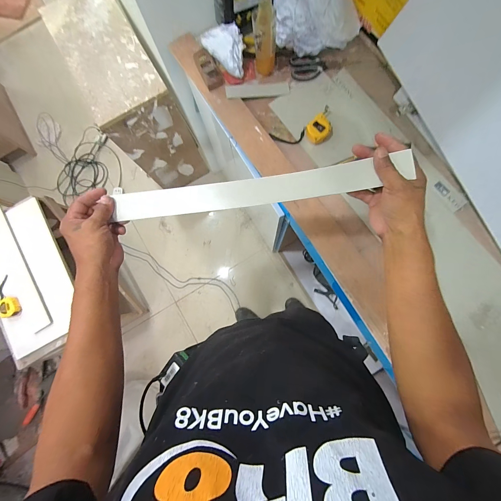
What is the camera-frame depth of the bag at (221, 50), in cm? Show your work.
Edges: (201, 34), (243, 77)
True size across the line of sight ~ 16.8 cm
Size in pixels = sqrt((243 - 201)**2 + (77 - 34)**2) = 60 px
Focal length ~ 250 px
Depth = focal length * true size / size in pixels = 250 * 16.8 / 60 = 70.0 cm
